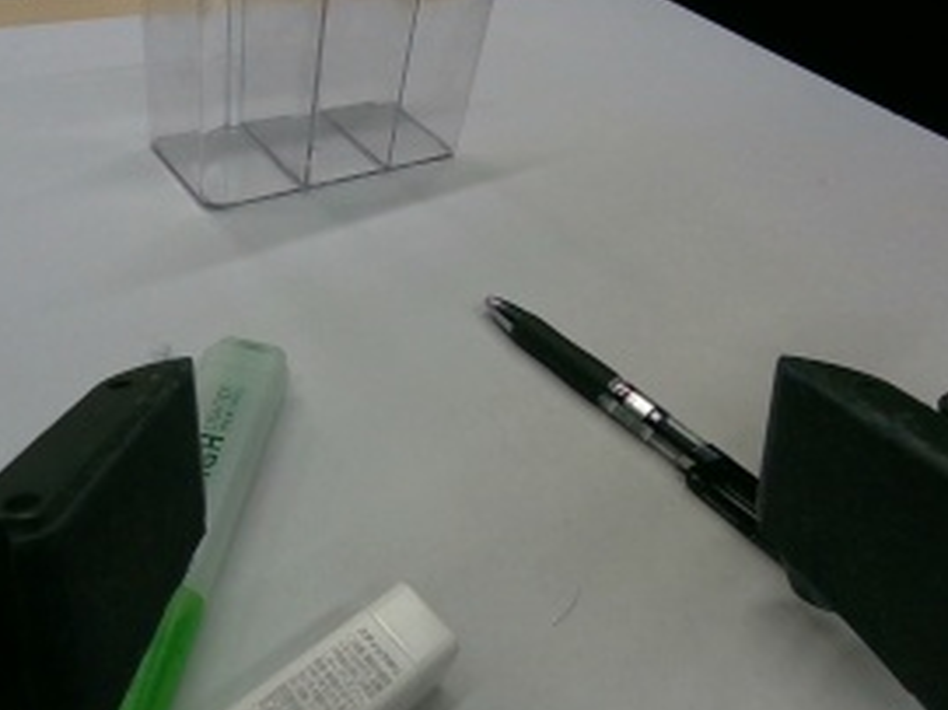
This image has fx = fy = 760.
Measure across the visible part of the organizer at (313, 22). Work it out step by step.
Actual size ≈ 13.1 cm
Edge pixels: (148, 66), (474, 66)
Apparent size = 474 − 148 = 326 px
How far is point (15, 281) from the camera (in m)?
0.243
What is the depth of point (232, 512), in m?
0.188
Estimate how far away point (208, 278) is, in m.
0.263
